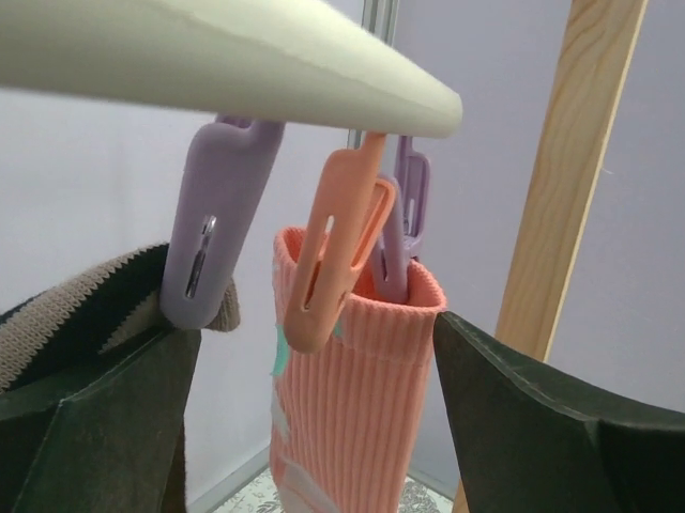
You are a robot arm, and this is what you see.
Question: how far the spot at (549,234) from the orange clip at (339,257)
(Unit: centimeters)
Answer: approximately 11.4 centimeters

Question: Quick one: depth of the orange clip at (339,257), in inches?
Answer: approximately 5.4 inches

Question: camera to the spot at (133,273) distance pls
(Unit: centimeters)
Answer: approximately 10.4 centimeters

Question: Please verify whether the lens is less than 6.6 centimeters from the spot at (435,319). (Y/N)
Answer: N

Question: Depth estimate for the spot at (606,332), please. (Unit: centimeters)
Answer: approximately 53.4 centimeters

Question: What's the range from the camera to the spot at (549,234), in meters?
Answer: approximately 0.204 meters

